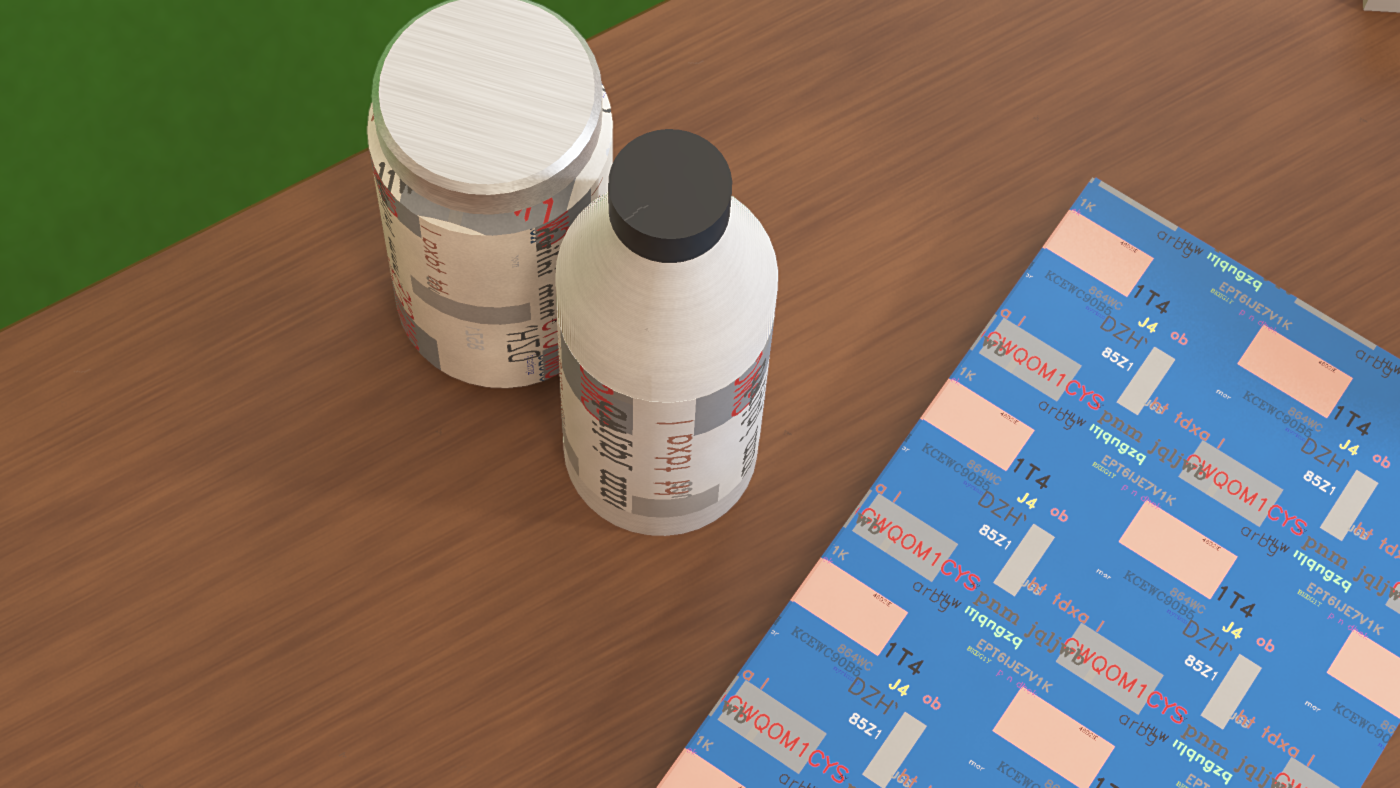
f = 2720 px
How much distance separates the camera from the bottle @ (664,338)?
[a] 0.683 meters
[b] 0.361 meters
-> [a]
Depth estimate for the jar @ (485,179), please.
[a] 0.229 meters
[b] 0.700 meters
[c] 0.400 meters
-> [b]
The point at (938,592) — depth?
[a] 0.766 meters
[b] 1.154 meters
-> [a]
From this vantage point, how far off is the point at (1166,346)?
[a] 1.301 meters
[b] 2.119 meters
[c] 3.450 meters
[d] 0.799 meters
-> [d]
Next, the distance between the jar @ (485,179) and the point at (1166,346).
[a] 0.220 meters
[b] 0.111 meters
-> [a]
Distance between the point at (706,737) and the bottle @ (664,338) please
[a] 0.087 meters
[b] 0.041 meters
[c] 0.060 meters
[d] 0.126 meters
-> [d]
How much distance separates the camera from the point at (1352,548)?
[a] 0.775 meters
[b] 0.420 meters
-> [a]
